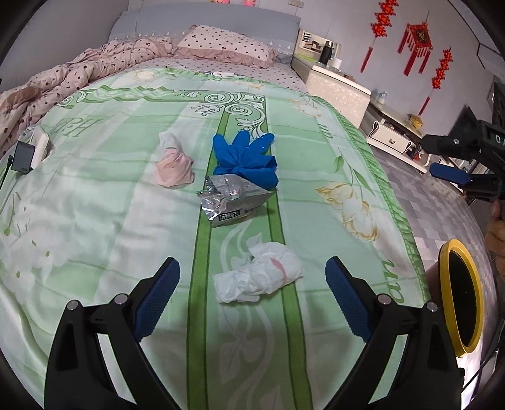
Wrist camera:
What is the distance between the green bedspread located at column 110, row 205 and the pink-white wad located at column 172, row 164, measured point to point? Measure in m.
about 0.098 meters
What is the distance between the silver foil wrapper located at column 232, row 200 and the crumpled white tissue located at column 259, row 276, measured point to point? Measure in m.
about 0.088 meters
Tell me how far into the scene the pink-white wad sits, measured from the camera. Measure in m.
about 0.219 meters
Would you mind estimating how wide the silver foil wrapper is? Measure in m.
about 0.051 meters
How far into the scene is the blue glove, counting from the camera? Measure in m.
about 0.266 meters
